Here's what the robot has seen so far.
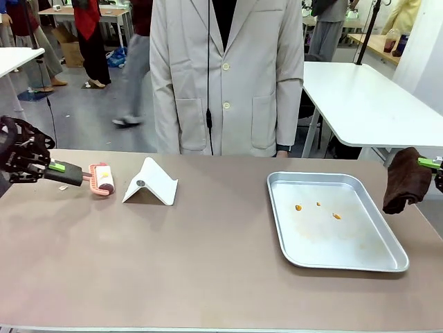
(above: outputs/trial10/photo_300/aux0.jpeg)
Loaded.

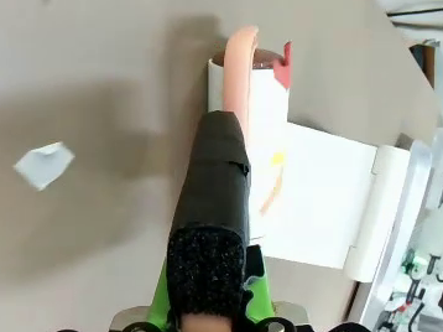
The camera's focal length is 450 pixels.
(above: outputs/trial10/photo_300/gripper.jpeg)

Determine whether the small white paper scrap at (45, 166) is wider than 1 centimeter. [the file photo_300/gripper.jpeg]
yes
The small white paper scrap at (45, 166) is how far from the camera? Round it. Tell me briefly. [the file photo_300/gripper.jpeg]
Measured from the camera, the small white paper scrap at (45, 166) is 18 centimeters away.
